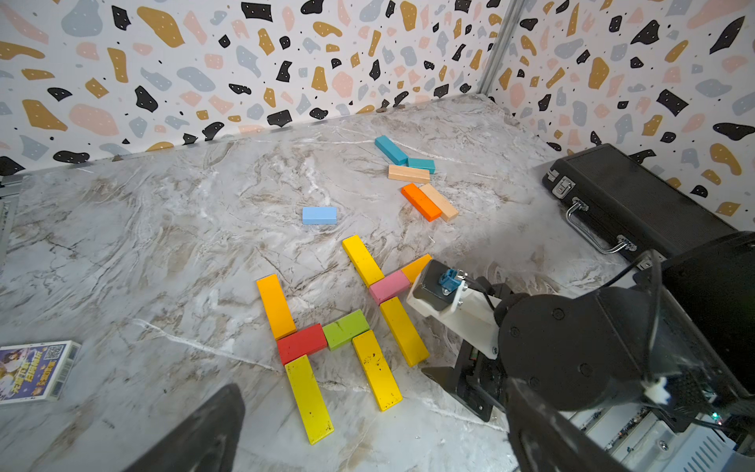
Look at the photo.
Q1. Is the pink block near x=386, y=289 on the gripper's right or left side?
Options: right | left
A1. right

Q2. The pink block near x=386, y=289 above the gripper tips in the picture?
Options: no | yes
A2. yes

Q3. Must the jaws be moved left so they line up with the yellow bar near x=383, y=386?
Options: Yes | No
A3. No

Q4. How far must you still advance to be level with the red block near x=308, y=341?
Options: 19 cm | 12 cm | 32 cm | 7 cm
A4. 19 cm

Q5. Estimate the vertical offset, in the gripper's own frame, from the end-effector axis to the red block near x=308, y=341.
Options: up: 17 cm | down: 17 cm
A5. down: 17 cm

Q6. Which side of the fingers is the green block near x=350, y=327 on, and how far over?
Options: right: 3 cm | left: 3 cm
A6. left: 3 cm

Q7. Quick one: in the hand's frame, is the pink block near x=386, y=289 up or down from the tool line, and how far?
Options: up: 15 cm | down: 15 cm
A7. down: 15 cm

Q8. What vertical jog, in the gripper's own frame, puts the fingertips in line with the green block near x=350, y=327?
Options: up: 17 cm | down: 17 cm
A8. down: 17 cm

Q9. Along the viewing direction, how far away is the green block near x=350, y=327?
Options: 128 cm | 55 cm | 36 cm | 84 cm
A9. 36 cm

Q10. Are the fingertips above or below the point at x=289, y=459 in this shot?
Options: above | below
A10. above

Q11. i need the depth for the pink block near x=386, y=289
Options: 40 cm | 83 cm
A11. 40 cm

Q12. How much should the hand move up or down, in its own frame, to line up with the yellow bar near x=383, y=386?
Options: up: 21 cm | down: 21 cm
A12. down: 21 cm

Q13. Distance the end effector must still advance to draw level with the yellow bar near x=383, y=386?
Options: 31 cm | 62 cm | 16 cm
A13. 16 cm

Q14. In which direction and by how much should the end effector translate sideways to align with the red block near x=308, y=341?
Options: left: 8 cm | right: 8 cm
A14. left: 8 cm

